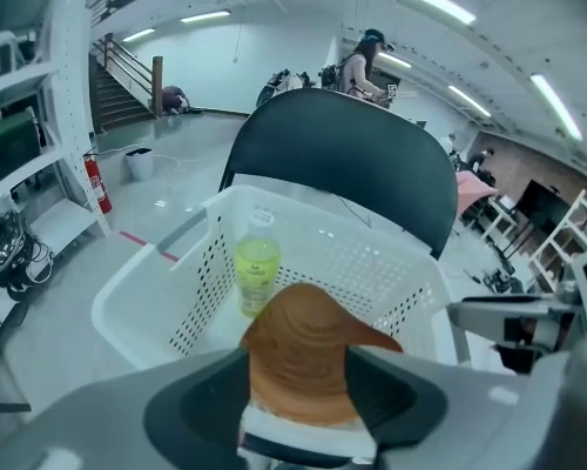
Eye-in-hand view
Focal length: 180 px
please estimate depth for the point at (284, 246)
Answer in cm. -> ~30.5 centimeters
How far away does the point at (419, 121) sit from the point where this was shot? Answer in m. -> ~2.607 meters
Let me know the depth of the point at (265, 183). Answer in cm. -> ~174.3 centimeters
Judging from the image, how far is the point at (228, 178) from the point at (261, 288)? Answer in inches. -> ~8.5 inches
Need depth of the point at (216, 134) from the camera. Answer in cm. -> ~269.7 centimeters
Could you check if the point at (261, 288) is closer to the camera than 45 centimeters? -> yep
